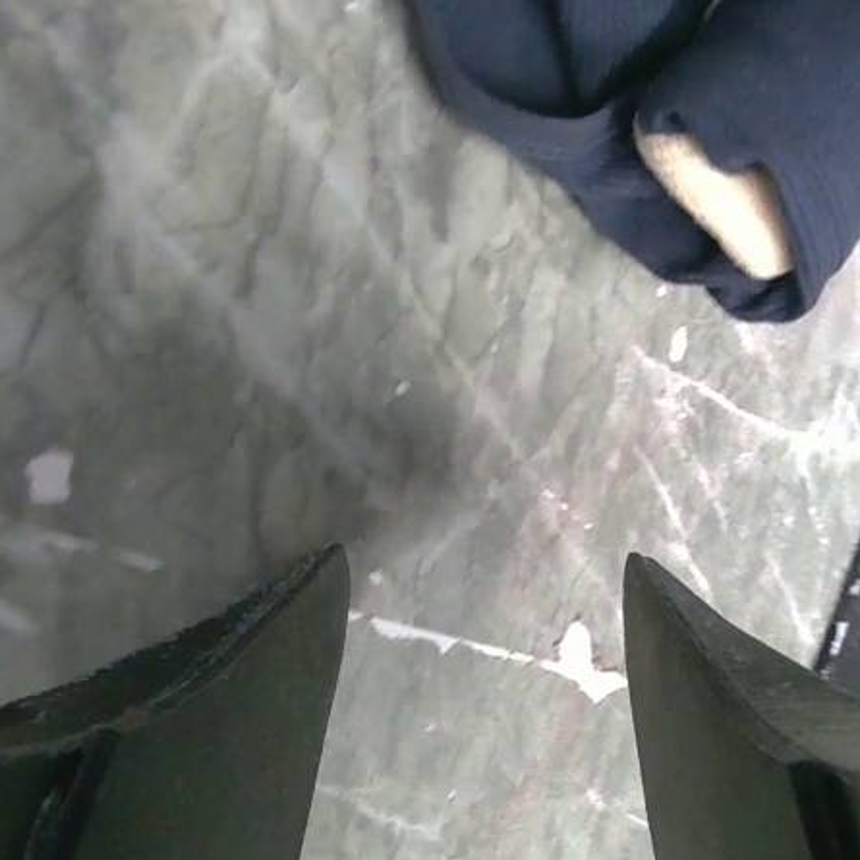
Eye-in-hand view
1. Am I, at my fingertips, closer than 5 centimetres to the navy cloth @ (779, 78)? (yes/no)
No
